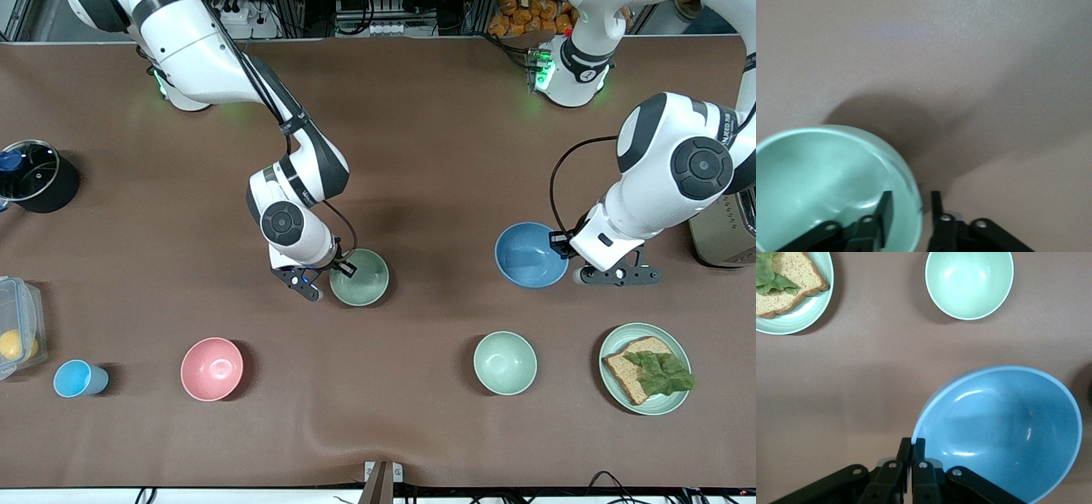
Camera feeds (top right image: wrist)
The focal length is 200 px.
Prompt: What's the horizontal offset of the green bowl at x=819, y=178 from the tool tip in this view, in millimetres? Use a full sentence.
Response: Laterally, the green bowl at x=819, y=178 lies away from the gripper tips by 88 mm left.

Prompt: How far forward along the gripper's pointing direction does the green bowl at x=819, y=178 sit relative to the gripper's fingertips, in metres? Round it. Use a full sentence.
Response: Ignoring sideways offset, the green bowl at x=819, y=178 is ahead of the fingertips along the gripper's pointing direction by 0.03 m.

